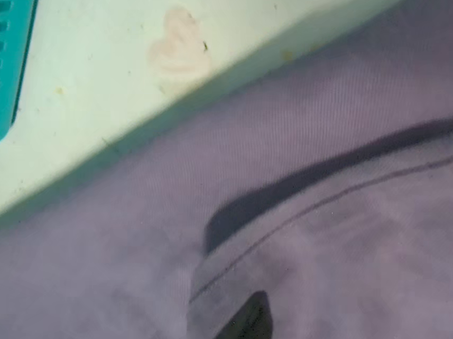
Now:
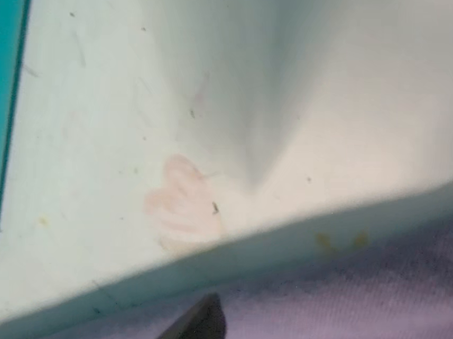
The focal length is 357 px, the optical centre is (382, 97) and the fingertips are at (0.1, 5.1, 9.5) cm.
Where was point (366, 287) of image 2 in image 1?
[316, 87]
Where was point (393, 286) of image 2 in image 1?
[336, 82]
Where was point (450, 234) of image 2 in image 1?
[374, 29]
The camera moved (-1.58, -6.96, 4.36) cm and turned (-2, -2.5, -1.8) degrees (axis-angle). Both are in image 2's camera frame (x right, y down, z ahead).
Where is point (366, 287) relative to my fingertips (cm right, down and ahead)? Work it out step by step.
In image 1: (316, 87)
Lens distortion: small
With the camera's turn undone = (316, 87) rotated by (2, 2.5, 1.8) degrees = (332, 73)
Parallax in y = 73 - 287 = -214 px
Pixels from centre = 73 - 97 = -24 px
Depth = (focal length × move down - pixels from centre × move ahead) / parallax = (357 × (-6.96) - (-24) × 4.36) / (-214) = (-2484.72 - (-104.64)) / (-214) = -2380.08 / (-214) = 11.1 cm
Right of the camera ≈ -0.5 cm
Down from the camera ≈ 5.5 cm
From the fingertips = (right, down, depth) - fingertips = (-0.5, 5.5, 11.1) - (0.1, 5.1, 9.5) = (-0.6, 0.4, 1.6) cm
Between the fingers? maybe
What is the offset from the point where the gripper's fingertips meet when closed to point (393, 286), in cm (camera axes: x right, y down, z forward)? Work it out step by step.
In image 1: (336, 82)
Lens distortion: small
With the camera's turn undone = (336, 82) rotated by (2, 2.5, 1.8) degrees = (352, 68)
Parallax in y = 68 - 286 = -218 px
Pixels from centre = 68 - 97 = -29 px
Depth = (focal length × move down - pixels from centre × move ahead) / parallax = (357 × (-6.96) - (-29) × 4.36) / (-218) = (-2484.72 - (-126.44)) / (-218) = -2358.28 / (-218) = 10.8 cm
Right of the camera ≈ 0.3 cm
Down from the camera ≈ 5.3 cm
From the fingertips = (right, down, depth) - fingertips = (0.3, 5.3, 10.8) - (0.1, 5.1, 9.5) = (0.2, 0.2, 1.3) cm
Between the fingers? maybe
